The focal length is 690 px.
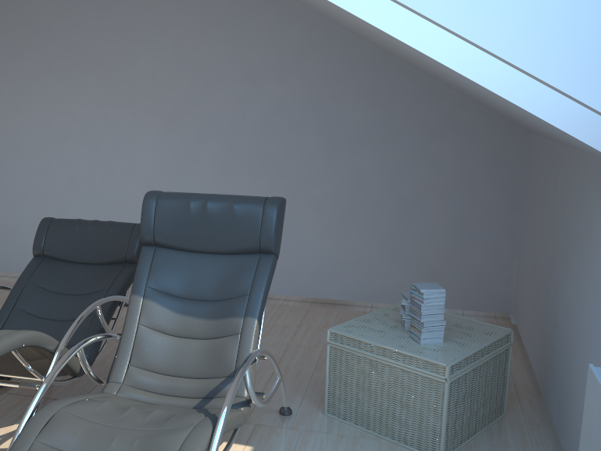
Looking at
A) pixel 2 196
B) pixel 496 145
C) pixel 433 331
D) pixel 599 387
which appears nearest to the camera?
pixel 599 387

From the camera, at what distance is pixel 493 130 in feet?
18.0

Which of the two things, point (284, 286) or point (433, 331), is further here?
point (284, 286)

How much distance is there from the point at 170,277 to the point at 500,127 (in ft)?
10.3

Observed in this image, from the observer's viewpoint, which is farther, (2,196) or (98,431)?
(2,196)

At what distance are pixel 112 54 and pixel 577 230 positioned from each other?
4.10 metres

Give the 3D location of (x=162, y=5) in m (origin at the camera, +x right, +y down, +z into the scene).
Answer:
(-1.15, -1.83, 5.76)

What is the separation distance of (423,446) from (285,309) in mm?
2413

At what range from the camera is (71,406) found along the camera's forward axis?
2.69 metres

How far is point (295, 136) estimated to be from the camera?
5.76 m

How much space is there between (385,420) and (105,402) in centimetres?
153

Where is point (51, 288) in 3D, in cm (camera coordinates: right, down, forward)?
(-150, 38, 410)

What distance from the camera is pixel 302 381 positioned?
14.2 ft

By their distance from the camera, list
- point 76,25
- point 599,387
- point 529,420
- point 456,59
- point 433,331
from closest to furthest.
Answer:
point 599,387
point 456,59
point 433,331
point 529,420
point 76,25

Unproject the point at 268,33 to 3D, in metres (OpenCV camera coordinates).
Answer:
(-0.26, -1.56, 5.65)

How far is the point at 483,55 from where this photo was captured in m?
2.66

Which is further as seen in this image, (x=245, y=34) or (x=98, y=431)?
(x=245, y=34)

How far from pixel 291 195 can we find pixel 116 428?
3.49 m

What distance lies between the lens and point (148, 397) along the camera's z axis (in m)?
3.15

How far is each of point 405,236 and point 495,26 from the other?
447 centimetres

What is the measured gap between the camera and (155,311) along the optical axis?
3.37 meters

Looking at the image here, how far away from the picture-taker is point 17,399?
394cm

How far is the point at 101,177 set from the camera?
613 cm
